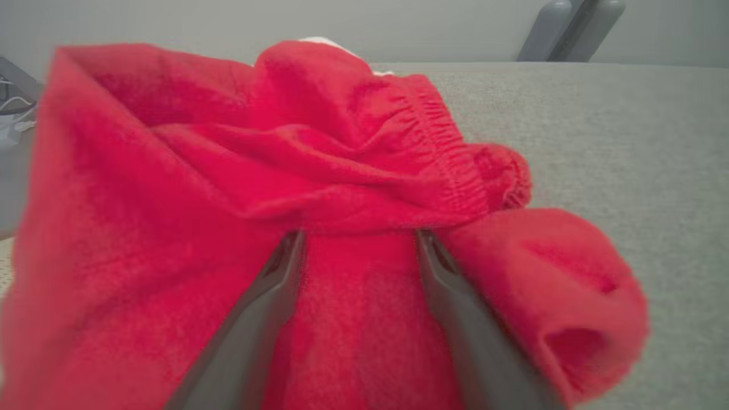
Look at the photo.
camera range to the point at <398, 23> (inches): 16
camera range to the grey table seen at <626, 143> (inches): 6
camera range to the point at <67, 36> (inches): 17
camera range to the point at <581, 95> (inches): 7
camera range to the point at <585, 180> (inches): 6
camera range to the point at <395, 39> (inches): 17
